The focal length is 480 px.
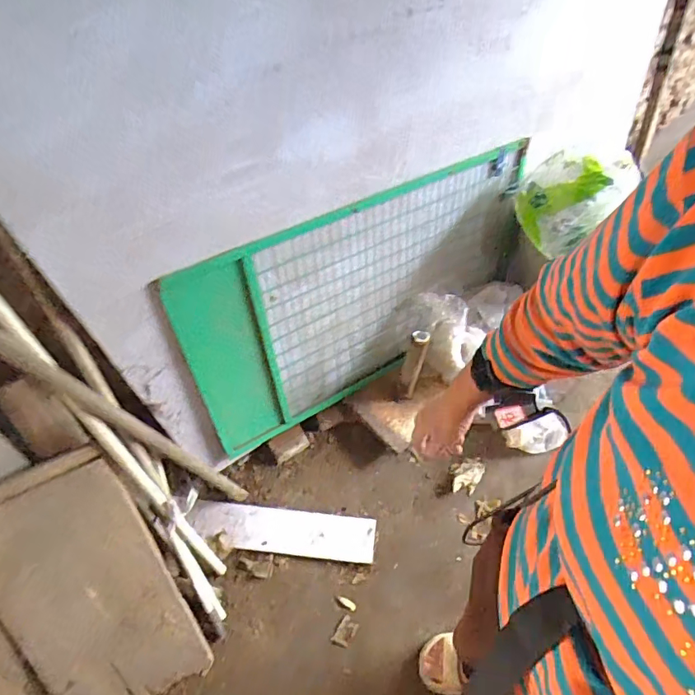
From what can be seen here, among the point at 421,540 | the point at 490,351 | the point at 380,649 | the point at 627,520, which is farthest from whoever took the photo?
the point at 421,540

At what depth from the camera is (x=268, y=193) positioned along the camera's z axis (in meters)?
0.970

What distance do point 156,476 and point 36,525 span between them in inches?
9.44

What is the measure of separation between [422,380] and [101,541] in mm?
946

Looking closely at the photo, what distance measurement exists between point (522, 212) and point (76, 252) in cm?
100.0

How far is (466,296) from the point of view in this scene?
146.1 centimetres

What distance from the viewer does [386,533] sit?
129.4 centimetres

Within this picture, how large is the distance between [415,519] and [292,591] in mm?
382

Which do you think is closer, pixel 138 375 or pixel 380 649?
pixel 138 375

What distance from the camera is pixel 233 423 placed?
1.268 meters

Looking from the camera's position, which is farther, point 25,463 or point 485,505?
point 485,505

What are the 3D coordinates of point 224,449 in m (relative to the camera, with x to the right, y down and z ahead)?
(-0.330, 0.273, 1.285)

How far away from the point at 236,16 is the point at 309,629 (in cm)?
133.7

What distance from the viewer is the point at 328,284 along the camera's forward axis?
3.984 ft

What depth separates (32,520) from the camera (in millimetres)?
965

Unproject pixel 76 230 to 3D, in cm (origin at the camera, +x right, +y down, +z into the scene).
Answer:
(-45.8, -19.7, 81.0)

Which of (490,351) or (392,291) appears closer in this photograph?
(490,351)

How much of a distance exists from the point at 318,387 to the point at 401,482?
0.365 meters

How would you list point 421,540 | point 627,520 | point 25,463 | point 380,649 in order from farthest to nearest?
point 421,540
point 380,649
point 25,463
point 627,520

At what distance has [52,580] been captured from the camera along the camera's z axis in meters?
1.000

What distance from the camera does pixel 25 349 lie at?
82.0cm

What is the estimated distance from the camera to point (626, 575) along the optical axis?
0.234 metres

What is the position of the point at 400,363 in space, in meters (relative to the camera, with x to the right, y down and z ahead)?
(0.167, 0.051, 1.506)
